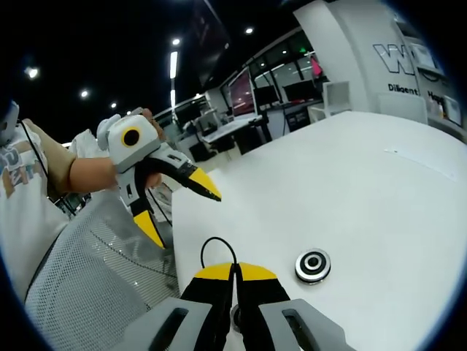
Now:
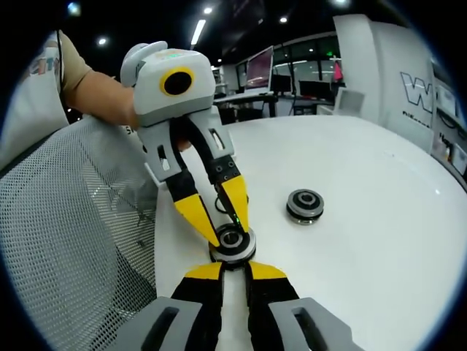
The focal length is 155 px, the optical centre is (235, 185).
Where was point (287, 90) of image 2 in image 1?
[275, 100]
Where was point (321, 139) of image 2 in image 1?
[321, 160]
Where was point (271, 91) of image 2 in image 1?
[259, 115]
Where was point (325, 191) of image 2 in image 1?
[332, 235]
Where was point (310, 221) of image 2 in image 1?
[317, 281]
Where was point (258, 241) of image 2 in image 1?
hidden
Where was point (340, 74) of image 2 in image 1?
[319, 68]
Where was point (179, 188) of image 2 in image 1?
moved
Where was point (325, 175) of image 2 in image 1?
[330, 214]
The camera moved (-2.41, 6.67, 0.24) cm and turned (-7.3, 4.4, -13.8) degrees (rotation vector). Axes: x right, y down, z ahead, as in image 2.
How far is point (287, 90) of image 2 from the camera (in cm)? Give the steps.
Same point in image 1: (275, 100)
Lens distortion: too large to triangulate
Depth ≈ 222.6 cm
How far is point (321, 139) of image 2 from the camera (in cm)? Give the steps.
Same point in image 1: (321, 160)
Lens distortion: too large to triangulate
Depth ≈ 36.2 cm
